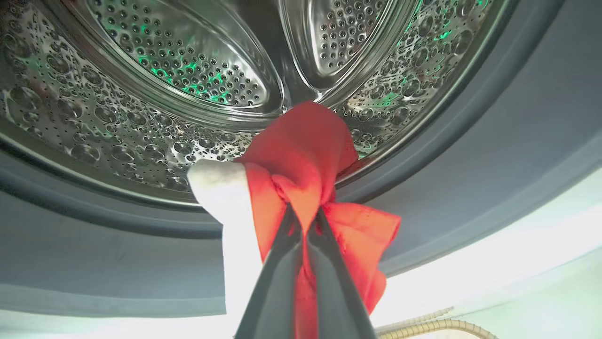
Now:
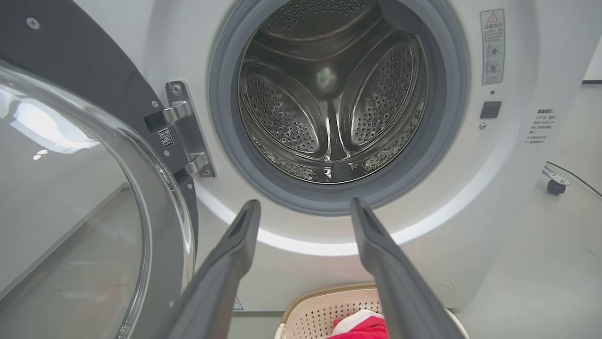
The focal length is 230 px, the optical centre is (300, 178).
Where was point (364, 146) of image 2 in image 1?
[340, 75]
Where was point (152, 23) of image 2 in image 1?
out of view
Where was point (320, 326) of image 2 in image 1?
out of view
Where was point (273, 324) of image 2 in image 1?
out of view
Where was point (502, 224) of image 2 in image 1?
out of view
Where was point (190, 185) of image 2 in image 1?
out of view
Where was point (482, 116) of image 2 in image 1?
out of view
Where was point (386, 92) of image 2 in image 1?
out of view
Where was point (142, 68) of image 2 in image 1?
out of view
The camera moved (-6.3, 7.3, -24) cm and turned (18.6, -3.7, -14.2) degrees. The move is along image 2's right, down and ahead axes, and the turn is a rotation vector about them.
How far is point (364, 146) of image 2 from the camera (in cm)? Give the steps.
Same point in image 1: (340, 75)
Lens distortion: small
Without the rotation = (340, 75) rotated by (-18.6, 3.7, 14.2) degrees = (366, 168)
Disparity in y = 168 − 146 = 22 px
Pixels from centre = 168 − 178 = -10 px
Depth = (focal length × move down − pixels from centre × move ahead) ÷ disparity = (230 × 7.3 − (-10) × (-24)) ÷ 22 = (1679 − 240) ÷ 22 = 1439 ÷ 22 = 65.4 cm
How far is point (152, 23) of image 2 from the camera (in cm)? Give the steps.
Same point in image 1: out of view, so can't triangulate
Estimated depth ≈ 23.1 cm
